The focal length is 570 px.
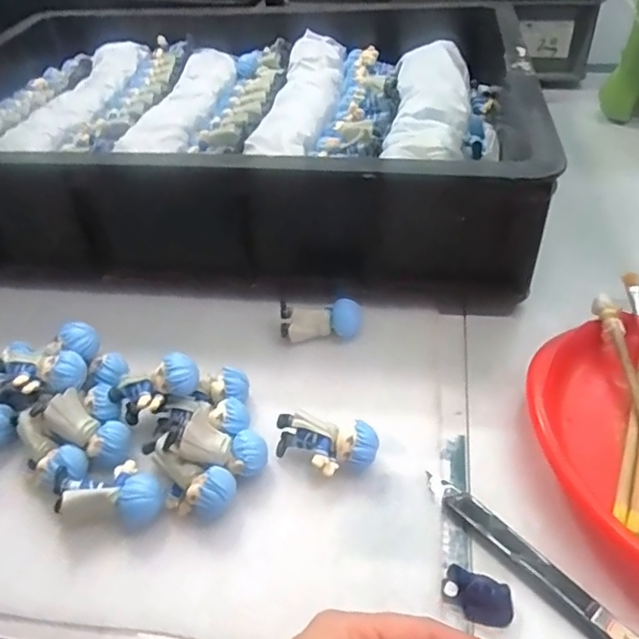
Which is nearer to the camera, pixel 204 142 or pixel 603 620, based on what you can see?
pixel 603 620

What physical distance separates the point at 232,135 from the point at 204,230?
111mm

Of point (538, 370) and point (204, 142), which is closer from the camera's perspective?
point (538, 370)

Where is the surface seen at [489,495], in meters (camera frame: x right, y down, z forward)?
(0.103, 0.106, 0.346)

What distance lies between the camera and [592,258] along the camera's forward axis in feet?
1.636

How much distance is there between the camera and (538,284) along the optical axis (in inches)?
18.68

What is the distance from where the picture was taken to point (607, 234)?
521 millimetres

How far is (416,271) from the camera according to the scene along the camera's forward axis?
468mm

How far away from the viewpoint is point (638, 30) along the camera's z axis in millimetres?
604

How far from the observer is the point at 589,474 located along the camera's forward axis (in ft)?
1.138

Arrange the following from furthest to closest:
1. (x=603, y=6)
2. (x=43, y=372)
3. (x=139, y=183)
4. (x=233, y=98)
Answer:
(x=603, y=6) > (x=233, y=98) > (x=139, y=183) > (x=43, y=372)

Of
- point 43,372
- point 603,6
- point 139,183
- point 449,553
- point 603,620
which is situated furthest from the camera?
point 603,6

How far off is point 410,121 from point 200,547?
39.4 cm

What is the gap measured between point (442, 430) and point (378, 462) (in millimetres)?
53

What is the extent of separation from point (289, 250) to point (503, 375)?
0.193m

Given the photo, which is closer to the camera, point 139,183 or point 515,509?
point 515,509

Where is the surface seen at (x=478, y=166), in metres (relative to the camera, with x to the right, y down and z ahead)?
(0.106, -0.101, 0.381)

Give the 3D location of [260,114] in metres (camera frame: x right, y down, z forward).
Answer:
(-0.058, -0.201, 0.561)

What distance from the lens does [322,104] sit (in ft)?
1.814

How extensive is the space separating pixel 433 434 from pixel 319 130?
0.991 ft

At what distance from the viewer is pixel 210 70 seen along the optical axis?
0.644 meters

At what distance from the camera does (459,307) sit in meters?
0.467

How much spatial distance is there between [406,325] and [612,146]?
1.174 ft
